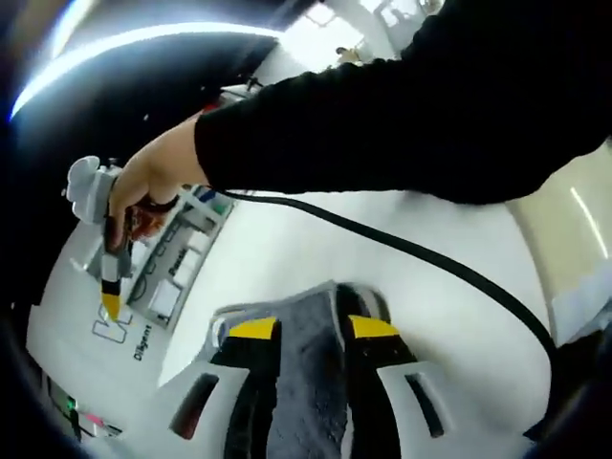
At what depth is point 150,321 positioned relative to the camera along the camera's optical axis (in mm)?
1363

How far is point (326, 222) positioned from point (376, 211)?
78 mm

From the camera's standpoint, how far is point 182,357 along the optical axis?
43.0cm

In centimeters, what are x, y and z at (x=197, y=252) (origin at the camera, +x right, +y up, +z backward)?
(-142.6, -30.8, -230.1)

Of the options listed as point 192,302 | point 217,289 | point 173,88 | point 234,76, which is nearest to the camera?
point 217,289

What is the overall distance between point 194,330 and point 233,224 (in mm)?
519

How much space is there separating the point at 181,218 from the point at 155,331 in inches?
66.17

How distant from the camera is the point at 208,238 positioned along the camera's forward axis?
7.803ft

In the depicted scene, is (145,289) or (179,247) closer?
(145,289)

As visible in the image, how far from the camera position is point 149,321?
135.7cm

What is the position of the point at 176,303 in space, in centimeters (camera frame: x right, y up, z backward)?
(-151.2, -85.1, -183.7)

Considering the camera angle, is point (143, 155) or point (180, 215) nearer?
point (143, 155)

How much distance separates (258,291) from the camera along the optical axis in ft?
0.94

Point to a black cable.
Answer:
(432, 257)

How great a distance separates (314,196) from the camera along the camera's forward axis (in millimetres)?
336

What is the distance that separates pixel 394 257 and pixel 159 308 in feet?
7.97

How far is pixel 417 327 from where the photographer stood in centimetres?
9.8

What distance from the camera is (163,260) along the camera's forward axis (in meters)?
2.22
